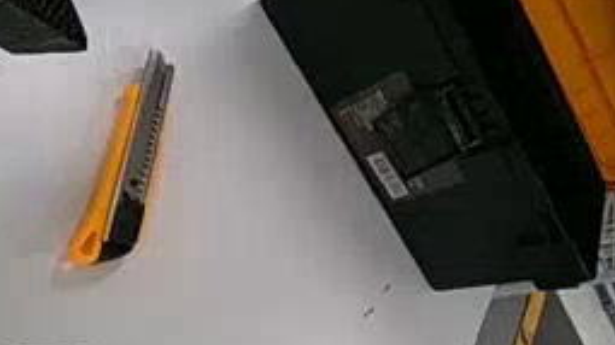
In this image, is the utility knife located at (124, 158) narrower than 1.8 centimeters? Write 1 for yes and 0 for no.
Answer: 0
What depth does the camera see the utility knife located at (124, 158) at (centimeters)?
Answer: Approximately 30.6 centimeters.
